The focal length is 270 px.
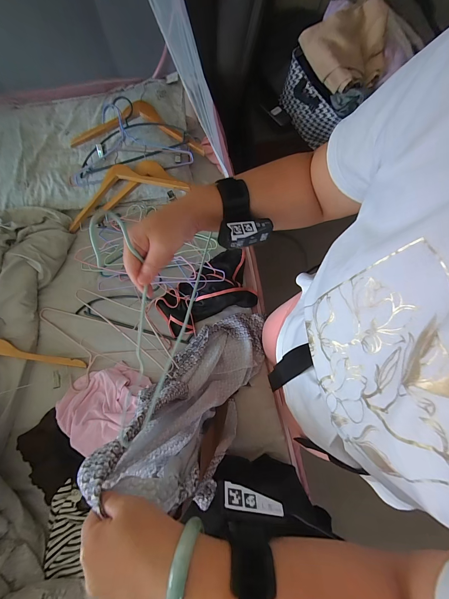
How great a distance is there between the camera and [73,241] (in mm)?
863

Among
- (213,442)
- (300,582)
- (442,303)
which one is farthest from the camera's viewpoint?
(213,442)

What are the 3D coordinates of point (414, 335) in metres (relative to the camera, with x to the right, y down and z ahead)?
(0.141, 0.026, 0.213)

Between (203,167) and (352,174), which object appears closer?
(352,174)

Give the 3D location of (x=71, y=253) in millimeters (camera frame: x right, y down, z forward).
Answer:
(-511, -151, 861)

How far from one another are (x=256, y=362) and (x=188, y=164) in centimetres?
66.6

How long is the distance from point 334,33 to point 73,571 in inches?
62.10

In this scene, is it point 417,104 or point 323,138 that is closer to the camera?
point 417,104

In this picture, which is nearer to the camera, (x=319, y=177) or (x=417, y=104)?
(x=417, y=104)

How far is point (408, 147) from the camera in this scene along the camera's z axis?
208 mm

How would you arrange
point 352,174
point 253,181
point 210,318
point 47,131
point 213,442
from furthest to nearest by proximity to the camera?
point 47,131, point 210,318, point 213,442, point 253,181, point 352,174

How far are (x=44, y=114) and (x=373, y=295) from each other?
1.220m

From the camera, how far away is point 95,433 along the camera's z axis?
670 millimetres

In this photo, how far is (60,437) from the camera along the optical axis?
71.6 cm

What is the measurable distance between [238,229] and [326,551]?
1.099 feet

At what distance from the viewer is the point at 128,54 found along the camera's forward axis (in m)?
0.873

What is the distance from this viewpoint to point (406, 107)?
0.207 m

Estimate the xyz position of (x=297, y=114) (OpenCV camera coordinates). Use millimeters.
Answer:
(247, -640, 940)

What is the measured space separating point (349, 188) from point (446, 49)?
12.8 centimetres

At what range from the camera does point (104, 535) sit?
0.244 metres

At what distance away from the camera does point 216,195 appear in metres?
0.343

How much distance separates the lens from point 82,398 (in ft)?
2.405

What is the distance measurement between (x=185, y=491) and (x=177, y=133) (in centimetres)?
95.1
